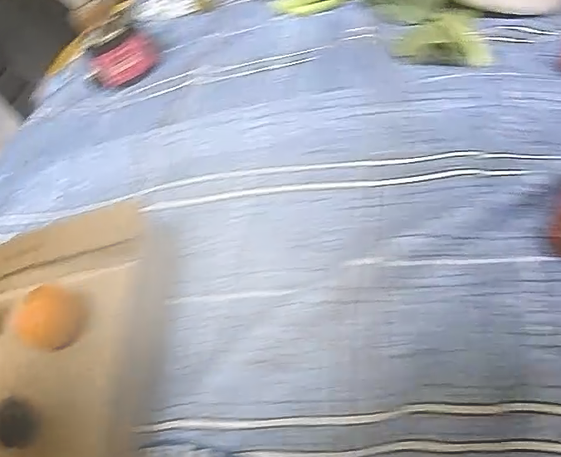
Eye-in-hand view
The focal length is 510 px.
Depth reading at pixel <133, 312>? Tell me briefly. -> It's about 0.213m away.
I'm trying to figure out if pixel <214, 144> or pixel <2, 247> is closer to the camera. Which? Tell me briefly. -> Pixel <2, 247> is closer to the camera.
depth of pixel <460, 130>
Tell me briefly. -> About 0.272m from the camera.
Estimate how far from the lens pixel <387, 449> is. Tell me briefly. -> Somewhere near 0.170m.
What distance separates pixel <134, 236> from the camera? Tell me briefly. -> Somewhere near 0.266m.
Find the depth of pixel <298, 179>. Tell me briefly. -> Around 0.284m.
